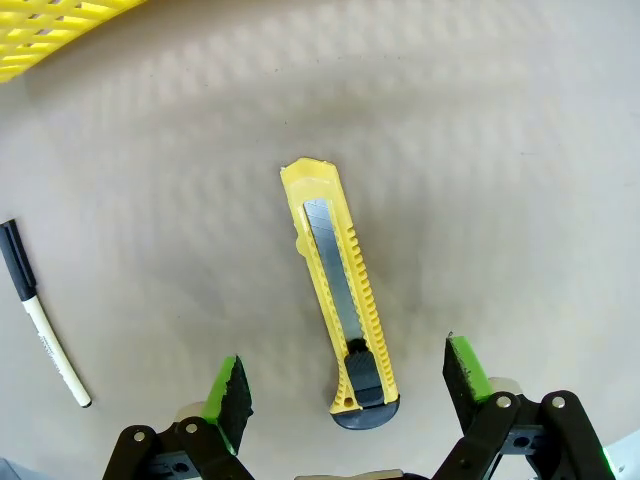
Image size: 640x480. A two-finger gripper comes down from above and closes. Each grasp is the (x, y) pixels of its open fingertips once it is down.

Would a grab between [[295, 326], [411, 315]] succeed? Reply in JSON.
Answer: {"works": true}

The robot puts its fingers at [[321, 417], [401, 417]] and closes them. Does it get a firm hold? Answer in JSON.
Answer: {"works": false, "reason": "slips"}

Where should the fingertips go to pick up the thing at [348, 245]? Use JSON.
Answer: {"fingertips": [[284, 340], [426, 302]]}

